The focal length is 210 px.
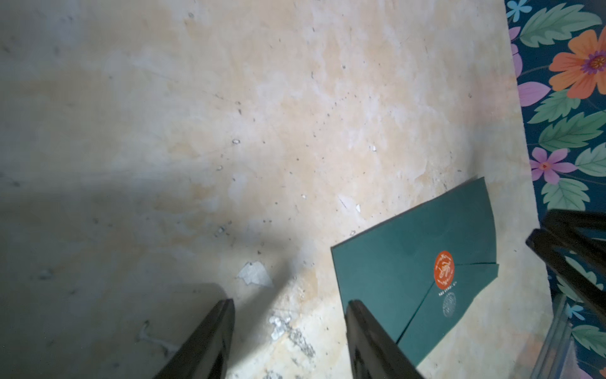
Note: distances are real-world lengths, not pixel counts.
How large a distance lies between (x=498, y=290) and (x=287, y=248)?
0.30 m

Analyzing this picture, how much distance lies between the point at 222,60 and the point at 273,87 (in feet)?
0.09

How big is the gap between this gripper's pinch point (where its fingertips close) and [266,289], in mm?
17

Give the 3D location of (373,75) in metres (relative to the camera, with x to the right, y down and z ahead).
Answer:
(0.058, -0.079, 0.153)

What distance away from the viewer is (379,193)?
0.493 feet

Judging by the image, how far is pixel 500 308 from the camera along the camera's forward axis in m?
0.25

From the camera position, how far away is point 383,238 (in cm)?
15.0

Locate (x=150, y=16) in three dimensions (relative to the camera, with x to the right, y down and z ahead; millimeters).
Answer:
(-58, -66, 86)

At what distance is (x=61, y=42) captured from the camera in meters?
0.07

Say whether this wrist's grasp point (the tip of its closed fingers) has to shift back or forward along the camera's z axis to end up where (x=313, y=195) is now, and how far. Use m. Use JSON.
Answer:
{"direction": "forward", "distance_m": 0.026}

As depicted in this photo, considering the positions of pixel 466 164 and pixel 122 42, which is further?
pixel 466 164

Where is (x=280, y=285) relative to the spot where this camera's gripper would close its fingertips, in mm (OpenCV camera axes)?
(-7, -5, 12)

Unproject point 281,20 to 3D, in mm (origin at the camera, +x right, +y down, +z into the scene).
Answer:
(-7, -88, 116)

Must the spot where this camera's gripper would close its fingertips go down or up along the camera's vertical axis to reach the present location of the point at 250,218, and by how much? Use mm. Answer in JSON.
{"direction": "up", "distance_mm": 38}

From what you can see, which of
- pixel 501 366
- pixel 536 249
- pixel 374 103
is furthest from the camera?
pixel 501 366

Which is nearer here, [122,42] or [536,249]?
[122,42]

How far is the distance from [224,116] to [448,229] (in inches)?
8.50

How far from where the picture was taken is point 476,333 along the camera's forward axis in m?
0.22

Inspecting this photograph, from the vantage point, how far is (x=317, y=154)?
0.405ft

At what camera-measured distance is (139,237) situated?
0.08 m

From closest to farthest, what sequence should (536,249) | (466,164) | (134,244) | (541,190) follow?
(134,244) → (536,249) → (466,164) → (541,190)

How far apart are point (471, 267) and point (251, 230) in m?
0.24

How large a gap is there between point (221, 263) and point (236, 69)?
8.6 cm

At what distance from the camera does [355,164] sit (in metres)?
0.14

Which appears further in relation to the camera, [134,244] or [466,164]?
[466,164]

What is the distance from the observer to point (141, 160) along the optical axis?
8.2 centimetres

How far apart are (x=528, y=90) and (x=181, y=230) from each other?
605mm
